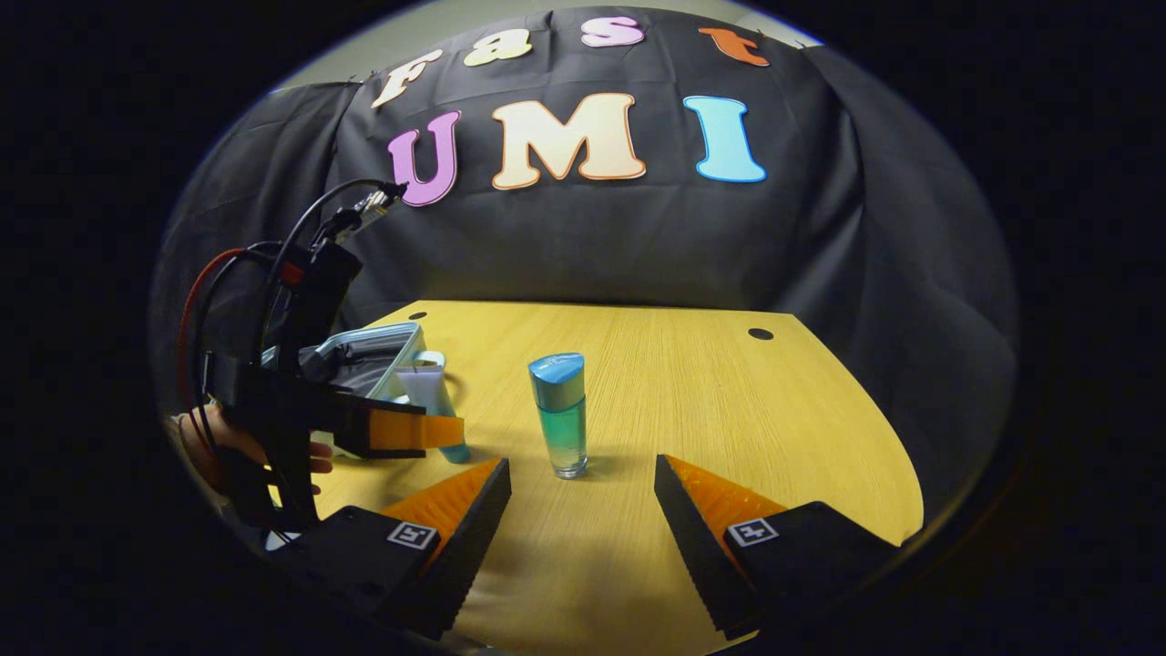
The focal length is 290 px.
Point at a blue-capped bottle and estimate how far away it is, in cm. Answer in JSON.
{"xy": [557, 370], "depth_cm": 21.5}
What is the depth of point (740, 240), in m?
0.590
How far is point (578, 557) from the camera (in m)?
0.184
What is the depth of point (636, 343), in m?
0.543
